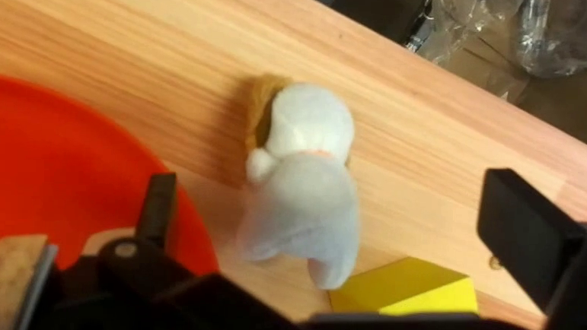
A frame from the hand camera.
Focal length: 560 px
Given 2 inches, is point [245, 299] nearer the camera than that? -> no
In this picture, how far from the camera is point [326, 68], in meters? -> The depth is 0.21 meters.
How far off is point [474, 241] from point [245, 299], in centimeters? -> That's roughly 18 centimeters.
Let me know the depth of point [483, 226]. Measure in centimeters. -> The camera is 17 centimeters from point [483, 226].
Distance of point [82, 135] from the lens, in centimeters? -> That's 19 centimeters.
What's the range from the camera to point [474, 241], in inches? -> It's roughly 10 inches from the lens.
